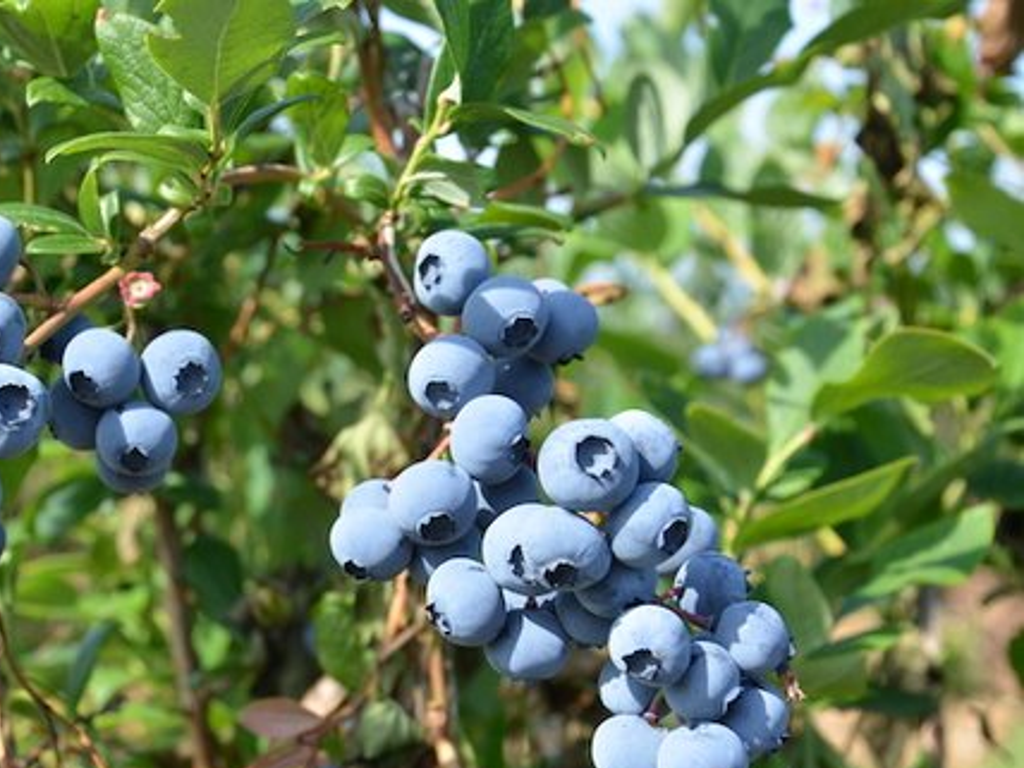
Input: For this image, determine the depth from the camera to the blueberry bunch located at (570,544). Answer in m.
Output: 0.365
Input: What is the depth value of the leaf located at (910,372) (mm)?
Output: 519
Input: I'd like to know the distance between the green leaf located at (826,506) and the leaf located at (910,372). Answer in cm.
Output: 3.2
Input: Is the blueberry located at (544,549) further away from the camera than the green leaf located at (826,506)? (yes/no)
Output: No.
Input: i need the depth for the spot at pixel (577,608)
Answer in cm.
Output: 38.2
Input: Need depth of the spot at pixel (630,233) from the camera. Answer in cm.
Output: 68.5
